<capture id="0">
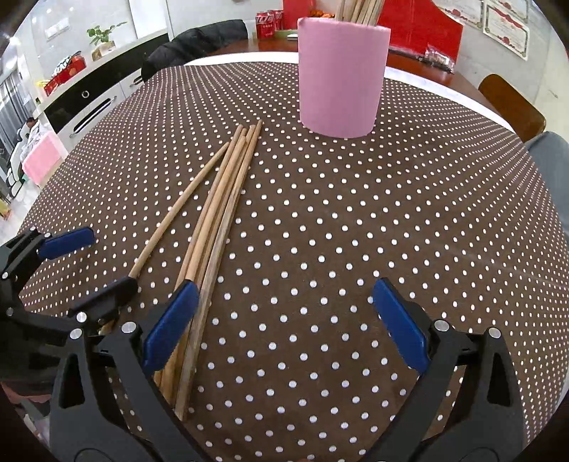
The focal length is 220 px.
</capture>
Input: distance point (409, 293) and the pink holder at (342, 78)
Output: about 16.3 centimeters
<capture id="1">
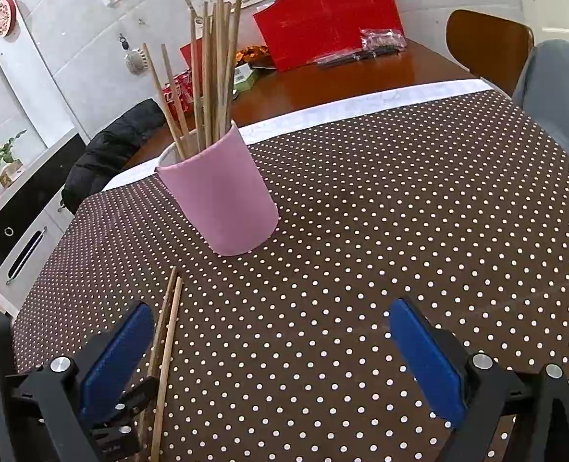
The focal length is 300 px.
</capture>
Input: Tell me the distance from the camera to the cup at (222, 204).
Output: about 24.8 centimeters
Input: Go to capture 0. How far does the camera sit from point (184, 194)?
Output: about 15.7 centimeters
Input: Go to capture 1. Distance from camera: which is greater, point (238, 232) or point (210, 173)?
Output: point (238, 232)
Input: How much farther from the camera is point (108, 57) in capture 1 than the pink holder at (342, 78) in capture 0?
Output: 79.8 centimeters
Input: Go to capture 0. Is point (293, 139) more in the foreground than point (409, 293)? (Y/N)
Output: N
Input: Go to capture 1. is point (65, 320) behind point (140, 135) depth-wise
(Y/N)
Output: N
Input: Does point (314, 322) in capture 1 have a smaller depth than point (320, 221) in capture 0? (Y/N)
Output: N
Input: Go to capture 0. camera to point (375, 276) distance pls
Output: about 11.7 centimeters
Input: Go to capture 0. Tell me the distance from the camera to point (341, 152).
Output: about 17.8 centimeters
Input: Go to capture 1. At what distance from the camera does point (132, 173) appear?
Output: about 58.7 centimeters
